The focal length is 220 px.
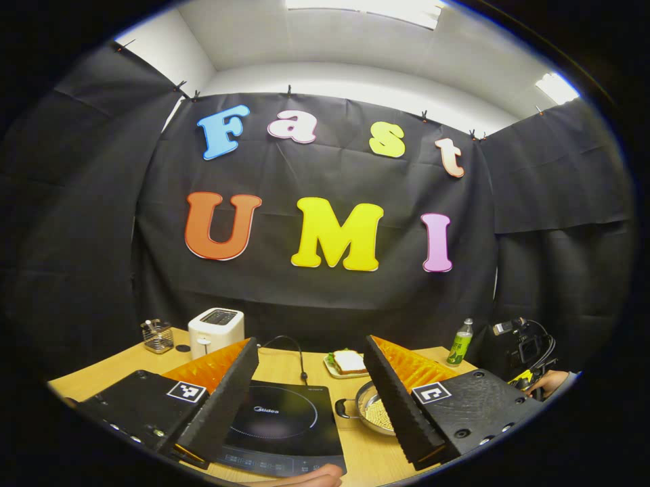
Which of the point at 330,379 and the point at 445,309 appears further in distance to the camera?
the point at 445,309

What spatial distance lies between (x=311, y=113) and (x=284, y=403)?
1288mm

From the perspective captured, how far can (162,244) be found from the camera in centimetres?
73.9

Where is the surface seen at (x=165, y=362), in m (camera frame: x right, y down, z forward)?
(-0.456, 0.389, 0.402)

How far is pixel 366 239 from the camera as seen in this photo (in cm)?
90.2

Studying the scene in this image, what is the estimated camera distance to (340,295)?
85.5cm

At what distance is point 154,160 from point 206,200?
423 mm

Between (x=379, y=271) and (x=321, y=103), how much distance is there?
3.376 ft

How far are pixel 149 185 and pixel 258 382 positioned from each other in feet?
3.336

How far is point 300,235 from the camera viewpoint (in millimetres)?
865

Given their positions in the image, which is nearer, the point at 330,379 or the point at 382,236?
the point at 330,379

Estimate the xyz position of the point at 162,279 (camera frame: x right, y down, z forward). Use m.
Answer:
(-0.695, 0.175, 0.728)

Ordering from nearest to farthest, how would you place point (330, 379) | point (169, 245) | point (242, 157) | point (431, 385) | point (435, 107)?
point (431, 385)
point (330, 379)
point (169, 245)
point (242, 157)
point (435, 107)

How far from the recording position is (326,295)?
0.847m

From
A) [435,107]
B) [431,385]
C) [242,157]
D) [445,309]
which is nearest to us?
[431,385]

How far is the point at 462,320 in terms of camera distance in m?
0.923

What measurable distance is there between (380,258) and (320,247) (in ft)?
0.864

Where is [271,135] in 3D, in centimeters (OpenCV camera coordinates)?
(-24.7, -57.6, 87.7)

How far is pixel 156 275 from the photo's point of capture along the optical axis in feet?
2.374

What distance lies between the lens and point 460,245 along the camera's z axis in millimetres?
967

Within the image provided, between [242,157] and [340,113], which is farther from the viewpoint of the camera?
[340,113]

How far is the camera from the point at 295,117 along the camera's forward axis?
91.1cm

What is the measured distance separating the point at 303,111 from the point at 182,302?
3.875 ft
